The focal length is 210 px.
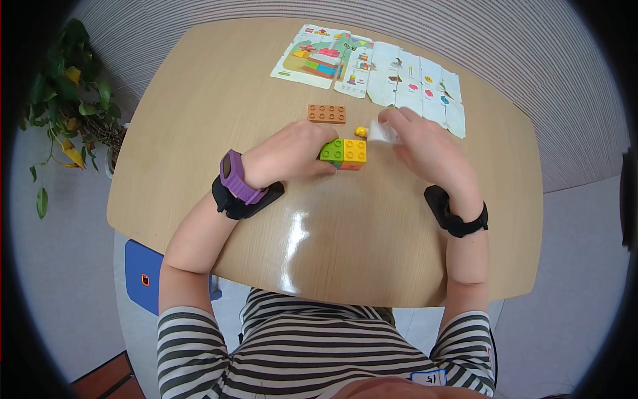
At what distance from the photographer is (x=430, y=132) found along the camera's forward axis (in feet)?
0.636

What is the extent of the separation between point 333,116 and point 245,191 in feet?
0.659

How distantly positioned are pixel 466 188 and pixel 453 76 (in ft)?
1.279

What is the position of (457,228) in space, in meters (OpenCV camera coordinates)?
(0.171, 0.036, 0.217)

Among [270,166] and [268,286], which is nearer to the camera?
[270,166]

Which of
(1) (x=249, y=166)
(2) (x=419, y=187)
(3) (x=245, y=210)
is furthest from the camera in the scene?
(2) (x=419, y=187)

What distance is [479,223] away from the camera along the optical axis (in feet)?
0.625

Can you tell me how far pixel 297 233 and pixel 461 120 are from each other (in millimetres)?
413

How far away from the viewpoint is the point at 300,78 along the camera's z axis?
13.04 inches

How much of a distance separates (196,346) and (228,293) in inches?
39.08

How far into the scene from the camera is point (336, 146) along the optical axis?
27.2cm

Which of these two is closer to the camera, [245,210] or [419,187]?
[245,210]

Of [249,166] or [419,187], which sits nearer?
[249,166]

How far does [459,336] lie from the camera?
0.589 feet

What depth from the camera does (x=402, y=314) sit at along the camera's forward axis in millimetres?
1006

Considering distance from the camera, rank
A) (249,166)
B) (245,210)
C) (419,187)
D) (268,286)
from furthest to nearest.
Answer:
1. (419,187)
2. (268,286)
3. (245,210)
4. (249,166)

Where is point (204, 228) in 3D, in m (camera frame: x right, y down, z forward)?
(-0.140, 0.034, 0.213)

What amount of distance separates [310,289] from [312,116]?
274mm

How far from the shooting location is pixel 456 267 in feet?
0.824

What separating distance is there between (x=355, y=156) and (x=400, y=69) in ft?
0.872

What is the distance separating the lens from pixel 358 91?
33.6 centimetres

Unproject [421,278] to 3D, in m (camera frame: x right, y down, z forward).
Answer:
(0.170, 0.134, 0.306)

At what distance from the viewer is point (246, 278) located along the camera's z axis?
11.34 inches
